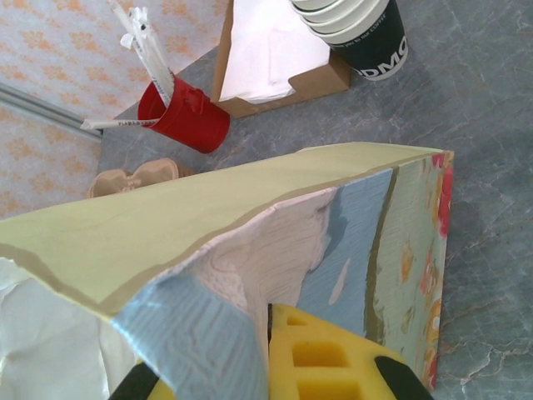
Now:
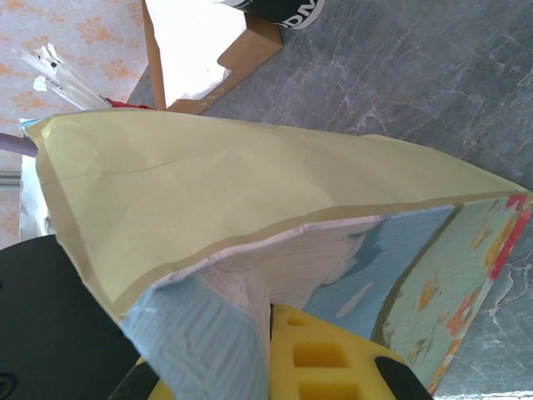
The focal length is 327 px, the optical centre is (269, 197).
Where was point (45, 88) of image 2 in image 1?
[129, 46]
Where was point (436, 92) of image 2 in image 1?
[475, 180]
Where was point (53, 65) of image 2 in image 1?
[142, 28]
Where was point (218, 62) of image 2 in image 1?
[289, 80]
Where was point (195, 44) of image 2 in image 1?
[269, 55]
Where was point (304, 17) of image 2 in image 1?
[380, 73]
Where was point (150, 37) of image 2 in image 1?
[226, 33]
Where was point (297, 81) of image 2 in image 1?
[352, 123]
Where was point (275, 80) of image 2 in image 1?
[331, 114]
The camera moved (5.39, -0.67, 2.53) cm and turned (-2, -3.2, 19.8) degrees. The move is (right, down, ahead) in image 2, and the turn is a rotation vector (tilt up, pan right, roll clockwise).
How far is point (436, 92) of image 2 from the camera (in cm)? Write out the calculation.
Match in image 1: (475, 180)
Lens distortion: small
Corrected for the turn = (475, 180) rotated by (2, 3.2, -19.8) degrees = (482, 93)
Parallax in x = 482 - 436 = 46 px
Pixels from centre = 482 - 269 = 213 px
Depth = (focal length × move right - pixels from centre × move ahead) / parallax = (327 × 5.39 - 213 × 2.53) / 46 = (1762.53 - 538.89) / 46 = 1223.64 / 46 = 26.6 cm
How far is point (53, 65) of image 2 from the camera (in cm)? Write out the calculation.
Match in image 1: (142, 28)
Lens distortion: small
Corrected for the turn = (142, 28) rotated by (2, 3.2, -19.8) degrees = (110, 68)
Parallax in x = 110 - 53 = 57 px
Pixels from centre = 110 - 269 = -159 px
Depth = (focal length × move right - pixels from centre × move ahead) / parallax = (327 × 5.39 - (-159) × 2.53) / 57 = (1762.53 - (-402.27)) / 57 = 2164.8 / 57 = 38.0 cm
